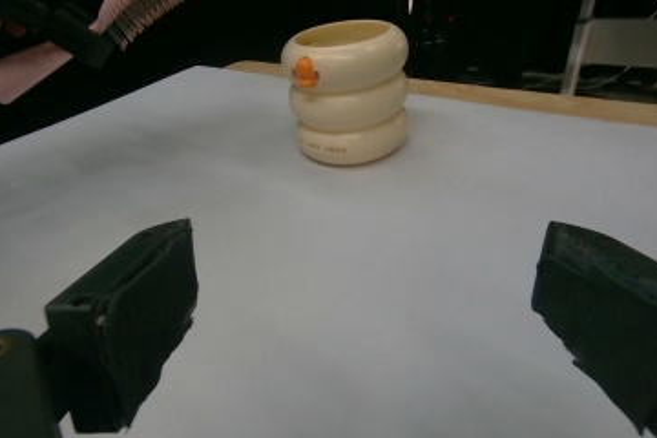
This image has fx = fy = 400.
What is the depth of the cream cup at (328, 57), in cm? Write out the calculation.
True span ≈ 9.6 cm
Edges: (282, 63), (407, 49)
Span in the image = √((407 - 282)² + (63 - 49)²) = 126 px
Distance from the camera = focal length × true span / span in the image = 400 × 9.6 / 126 = 30.5 cm
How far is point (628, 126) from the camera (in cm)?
33.2
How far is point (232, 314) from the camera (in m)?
0.228
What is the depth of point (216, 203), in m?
0.323
